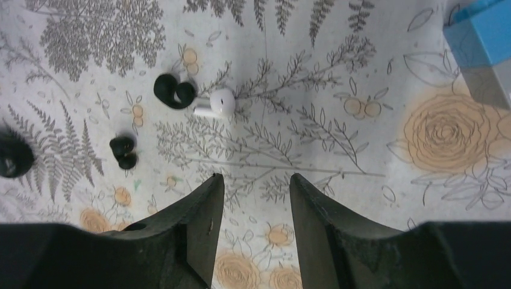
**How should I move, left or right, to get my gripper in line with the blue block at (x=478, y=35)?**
Right.

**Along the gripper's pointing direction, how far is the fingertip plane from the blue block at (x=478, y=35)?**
0.3 inches.

